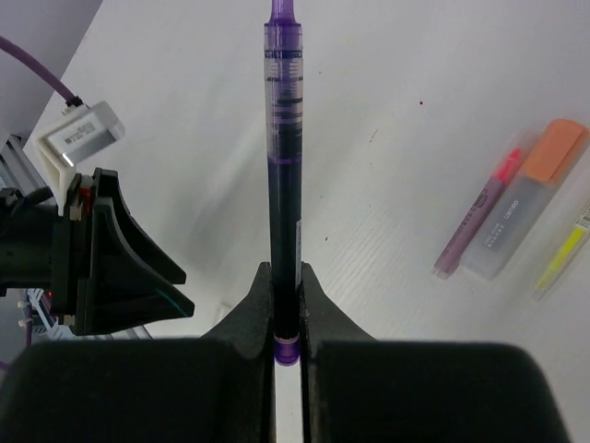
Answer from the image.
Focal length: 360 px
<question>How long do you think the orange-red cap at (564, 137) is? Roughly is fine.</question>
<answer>About 43 millimeters.</answer>
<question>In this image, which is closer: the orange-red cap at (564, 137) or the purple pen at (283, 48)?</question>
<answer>The purple pen.</answer>
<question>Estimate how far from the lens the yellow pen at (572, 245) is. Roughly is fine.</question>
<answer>About 228 millimeters.</answer>
